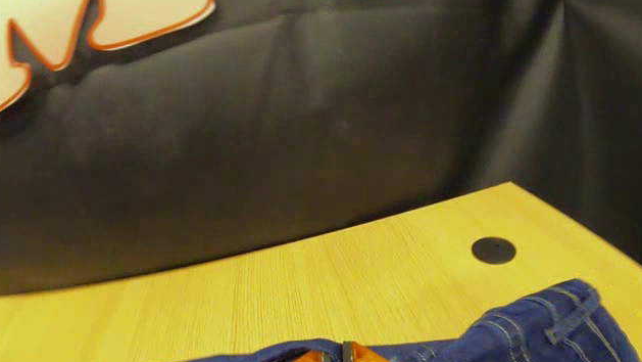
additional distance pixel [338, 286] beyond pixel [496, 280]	0.046 m
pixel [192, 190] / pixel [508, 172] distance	0.504 m
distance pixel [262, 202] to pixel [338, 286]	0.182 m
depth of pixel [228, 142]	0.393 m
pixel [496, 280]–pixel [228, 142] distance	0.343 m
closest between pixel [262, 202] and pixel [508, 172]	pixel [262, 202]
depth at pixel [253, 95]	0.378 m
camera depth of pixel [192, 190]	0.405 m
